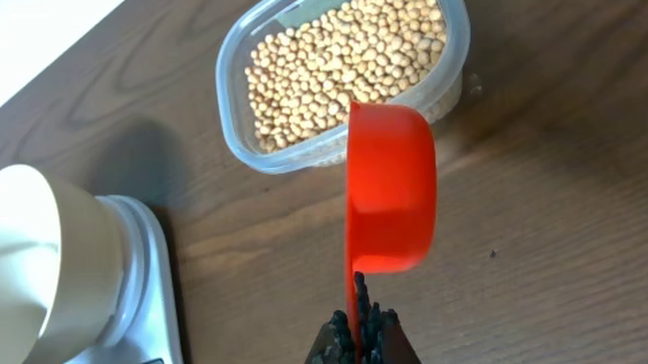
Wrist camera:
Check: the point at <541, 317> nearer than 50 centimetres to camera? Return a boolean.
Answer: true
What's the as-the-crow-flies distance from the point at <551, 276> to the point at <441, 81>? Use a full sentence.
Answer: The distance of the point at <551, 276> from the point at <441, 81> is about 0.124 metres.
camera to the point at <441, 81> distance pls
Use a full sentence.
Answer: Along the camera's viewing axis, the point at <441, 81> is 0.217 metres out.
